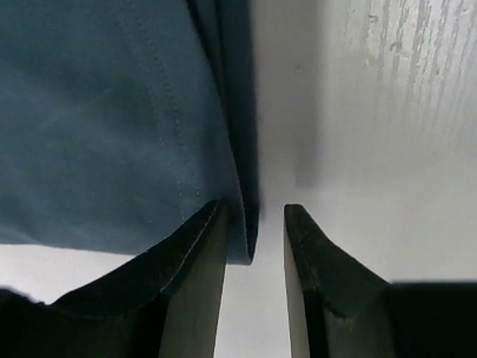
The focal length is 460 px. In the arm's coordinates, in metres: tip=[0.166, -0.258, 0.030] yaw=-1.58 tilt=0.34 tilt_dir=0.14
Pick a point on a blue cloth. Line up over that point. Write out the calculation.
Blue cloth: at (77, 64)
Where the gripper would land: (258, 190)
Gap right in the image: about -0.051 m
Gap up in the image: about 0.047 m
Image right, in the arm's axes = (cos(yaw), sin(yaw)) = (cos(-1.58), sin(-1.58)) = (-0.009, -1.000)
Image up, in the arm's axes = (-sin(yaw), cos(yaw)) = (1.000, -0.009)
Move = gap right * image right + gap up * image up = -0.051 * (-0.009, -1.000) + 0.047 * (1.000, -0.009) = (0.047, 0.051) m
Goal = tip + move = (0.166, -0.258) + (0.047, 0.051) = (0.213, -0.207) m
Distance to move = sqrt(0.047^2 + 0.051^2) = 0.069 m
Lined up already (within 0.02 m)? 0.069 >= 0.02, so no
